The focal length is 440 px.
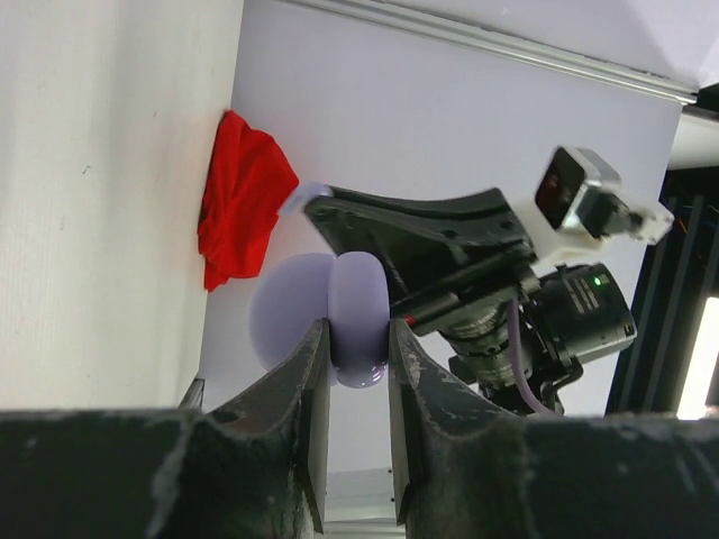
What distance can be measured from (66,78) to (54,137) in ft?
0.099

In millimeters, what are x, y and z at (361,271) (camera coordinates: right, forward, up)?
(-2, 142, -1)

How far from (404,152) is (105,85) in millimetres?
646

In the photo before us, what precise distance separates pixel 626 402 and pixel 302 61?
231.8 cm

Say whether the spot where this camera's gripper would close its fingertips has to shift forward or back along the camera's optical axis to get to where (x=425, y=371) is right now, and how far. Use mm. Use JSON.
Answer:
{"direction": "back", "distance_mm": 52}

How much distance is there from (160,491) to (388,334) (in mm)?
112

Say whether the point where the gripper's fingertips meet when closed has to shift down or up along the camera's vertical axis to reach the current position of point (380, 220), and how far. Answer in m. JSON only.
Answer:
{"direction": "up", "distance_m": 0.045}

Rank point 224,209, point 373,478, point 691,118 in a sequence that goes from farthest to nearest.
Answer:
point 691,118 → point 224,209 → point 373,478

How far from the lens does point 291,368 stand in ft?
0.324

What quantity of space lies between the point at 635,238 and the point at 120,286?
34.7 centimetres

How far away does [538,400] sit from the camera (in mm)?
300

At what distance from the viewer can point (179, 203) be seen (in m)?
0.469

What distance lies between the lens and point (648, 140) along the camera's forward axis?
3.082 feet

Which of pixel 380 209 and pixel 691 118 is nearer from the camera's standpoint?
pixel 380 209

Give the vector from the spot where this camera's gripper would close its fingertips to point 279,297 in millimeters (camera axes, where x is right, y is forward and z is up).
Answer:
(-29, 7, 9)

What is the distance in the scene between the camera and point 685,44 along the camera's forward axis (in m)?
0.764

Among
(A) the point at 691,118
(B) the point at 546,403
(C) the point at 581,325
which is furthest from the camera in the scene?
(A) the point at 691,118

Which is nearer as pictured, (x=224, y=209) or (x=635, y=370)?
(x=224, y=209)

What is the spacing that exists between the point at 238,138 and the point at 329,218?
48.9 cm

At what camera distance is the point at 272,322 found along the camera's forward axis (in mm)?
156

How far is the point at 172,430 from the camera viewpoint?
3.3 cm

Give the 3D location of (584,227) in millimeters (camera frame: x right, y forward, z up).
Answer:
(127, 253, 24)

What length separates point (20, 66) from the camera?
0.175 meters

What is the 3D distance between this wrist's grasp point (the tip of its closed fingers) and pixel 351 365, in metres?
0.015

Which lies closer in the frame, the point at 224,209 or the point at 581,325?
the point at 581,325

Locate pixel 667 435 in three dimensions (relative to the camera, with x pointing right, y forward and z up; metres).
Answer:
(0.023, 0.033, -0.013)

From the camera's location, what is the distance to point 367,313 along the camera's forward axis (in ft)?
0.445
